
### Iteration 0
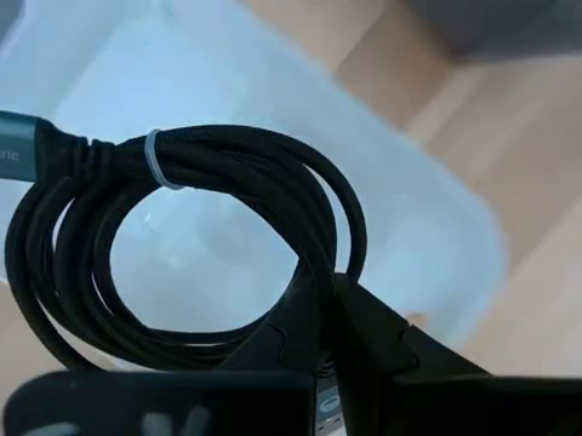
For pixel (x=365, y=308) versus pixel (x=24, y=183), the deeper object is pixel (x=24, y=183).
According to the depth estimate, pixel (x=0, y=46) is 17 centimeters from the camera.
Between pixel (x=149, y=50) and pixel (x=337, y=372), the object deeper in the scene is pixel (x=149, y=50).
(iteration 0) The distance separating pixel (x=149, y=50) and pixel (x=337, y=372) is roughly 16 centimeters.

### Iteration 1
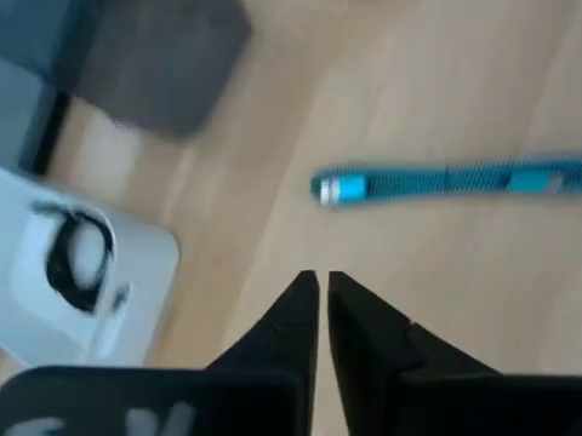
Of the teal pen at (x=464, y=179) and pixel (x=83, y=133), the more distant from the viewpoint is pixel (x=83, y=133).
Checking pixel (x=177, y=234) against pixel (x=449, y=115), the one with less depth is pixel (x=449, y=115).

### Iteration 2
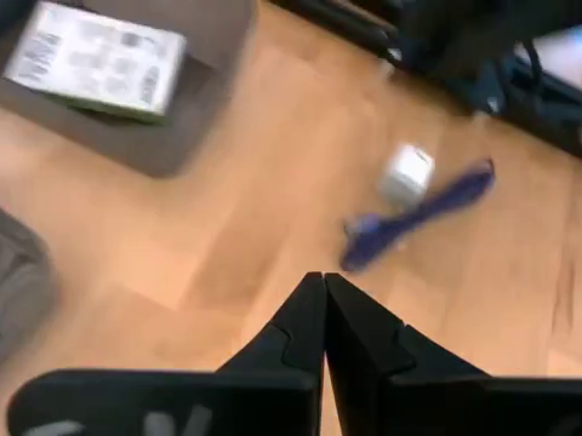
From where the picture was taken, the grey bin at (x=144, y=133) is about 30 centimeters away.
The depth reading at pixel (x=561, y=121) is 40 centimeters.
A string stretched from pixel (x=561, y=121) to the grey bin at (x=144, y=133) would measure 39 centimeters.
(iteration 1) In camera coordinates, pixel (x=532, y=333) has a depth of 22 centimeters.
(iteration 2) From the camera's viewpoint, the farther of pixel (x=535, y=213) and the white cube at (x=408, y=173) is pixel (x=535, y=213).
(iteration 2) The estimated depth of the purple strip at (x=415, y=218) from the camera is 33 centimeters.
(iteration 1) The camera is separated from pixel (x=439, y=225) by 25 centimeters.
